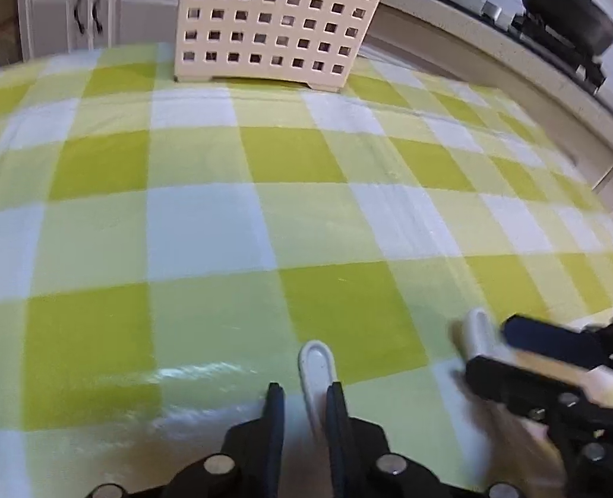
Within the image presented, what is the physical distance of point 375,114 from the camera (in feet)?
0.951

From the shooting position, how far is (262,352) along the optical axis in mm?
136

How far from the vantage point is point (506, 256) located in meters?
0.219

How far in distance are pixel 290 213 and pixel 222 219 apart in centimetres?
3.5

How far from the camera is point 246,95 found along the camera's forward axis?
259 mm

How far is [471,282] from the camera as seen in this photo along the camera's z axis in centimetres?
19.2

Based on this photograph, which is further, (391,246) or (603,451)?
(391,246)

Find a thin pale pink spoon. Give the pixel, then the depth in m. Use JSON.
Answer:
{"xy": [317, 367], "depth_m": 0.136}

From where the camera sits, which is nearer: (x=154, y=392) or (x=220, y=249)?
(x=154, y=392)

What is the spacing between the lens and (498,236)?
23.0 centimetres

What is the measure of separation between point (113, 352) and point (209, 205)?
3.41 inches

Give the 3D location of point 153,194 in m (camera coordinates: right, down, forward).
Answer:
(-0.077, -0.029, 0.174)

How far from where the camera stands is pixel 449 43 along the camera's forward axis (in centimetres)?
47.7

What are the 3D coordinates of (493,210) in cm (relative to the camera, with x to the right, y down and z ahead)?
(13.9, -3.3, 24.9)

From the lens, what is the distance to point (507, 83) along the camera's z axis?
0.480 metres

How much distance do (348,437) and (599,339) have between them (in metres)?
0.140

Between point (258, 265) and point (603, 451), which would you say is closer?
point (603, 451)

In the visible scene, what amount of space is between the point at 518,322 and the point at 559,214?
0.655 ft
